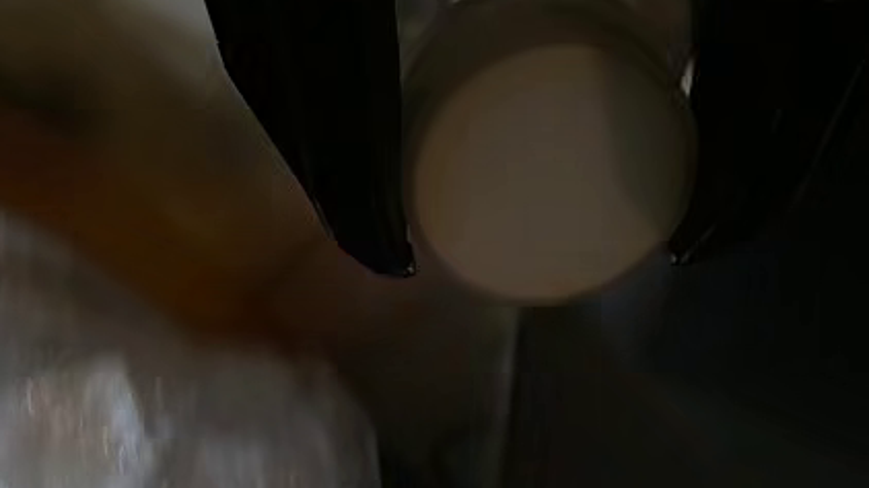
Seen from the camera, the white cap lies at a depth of 8.9 centimeters.
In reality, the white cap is 3.1 centimeters wide.
